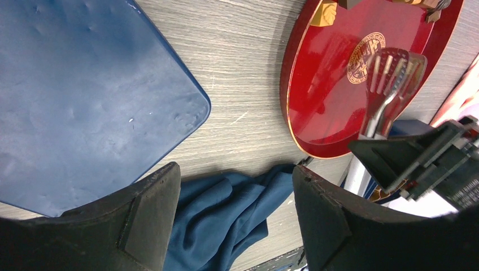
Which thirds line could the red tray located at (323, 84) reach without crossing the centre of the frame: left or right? right
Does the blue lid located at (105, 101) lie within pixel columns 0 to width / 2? yes
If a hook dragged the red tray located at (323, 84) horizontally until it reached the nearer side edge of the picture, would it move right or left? right
